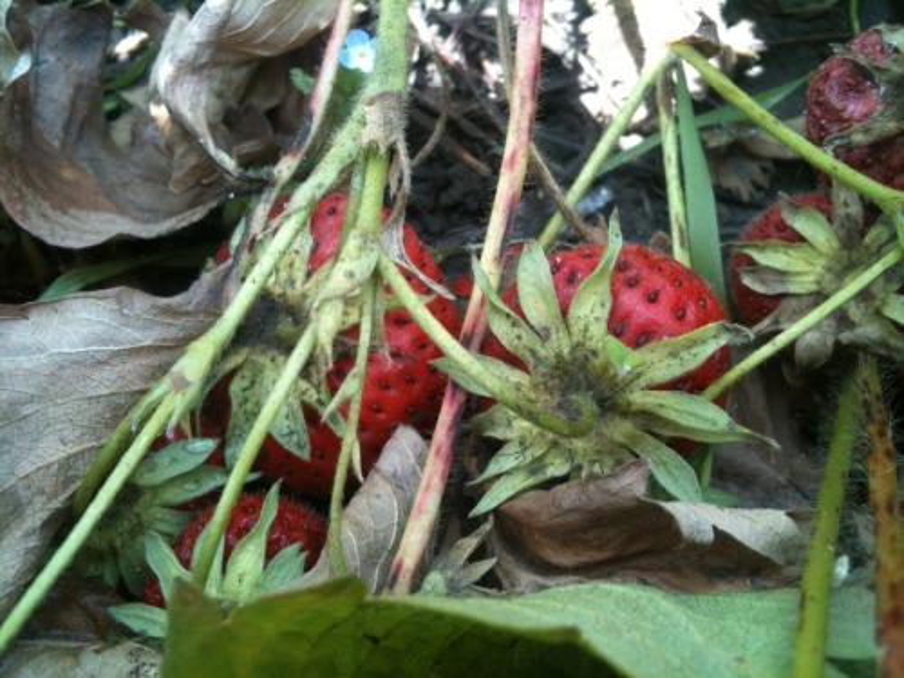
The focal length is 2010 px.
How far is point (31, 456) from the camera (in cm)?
23.9
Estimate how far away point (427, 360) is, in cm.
25.5
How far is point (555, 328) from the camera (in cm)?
24.3
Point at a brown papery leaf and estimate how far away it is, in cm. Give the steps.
Location: (639, 539)
Edge pixels: (494, 532), (805, 550)
Apparent span = sqrt((805 - 494)**2 + (550 - 532)**2) = 312 px
Physical span ~ 3.6 cm
Distance from the camera = focal length * physical span / apparent span = 2010 * 3.6 / 312 = 23.2 cm
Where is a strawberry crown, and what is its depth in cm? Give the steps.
Location: (592, 386)
Edge pixels: (440, 360), (772, 443)
Apparent span = sqrt((772 - 440)**2 + (443 - 360)**2) = 342 px
Physical span ~ 4.1 cm
Distance from the camera = focal length * physical span / apparent span = 2010 * 4.1 / 342 = 24.1 cm
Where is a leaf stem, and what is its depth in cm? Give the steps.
Location: (606, 145)
Edge pixels: (541, 246), (666, 55)
Apparent span = sqrt((666 - 541)**2 + (246 - 55)**2) = 228 px
Physical span ~ 3.0 cm
Distance from the camera = focal length * physical span / apparent span = 2010 * 3.0 / 228 = 26.4 cm
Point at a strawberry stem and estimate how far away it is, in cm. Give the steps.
Location: (252, 452)
Edge pixels: (194, 579), (311, 324)
Apparent span = sqrt((311 - 194)**2 + (579 - 324)**2) = 281 px
Physical span ~ 3.1 cm
Distance from the camera = focal length * physical span / apparent span = 2010 * 3.1 / 281 = 22.2 cm
